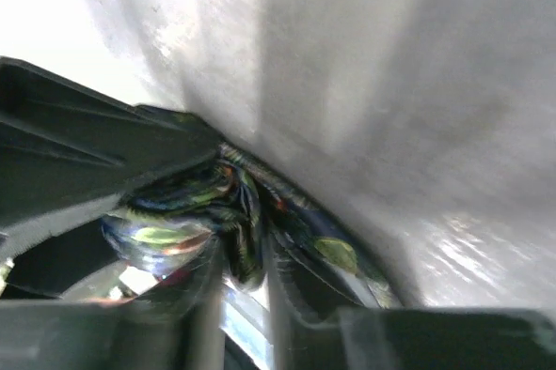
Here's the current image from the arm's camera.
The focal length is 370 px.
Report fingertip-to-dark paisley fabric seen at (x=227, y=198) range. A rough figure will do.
2 cm.
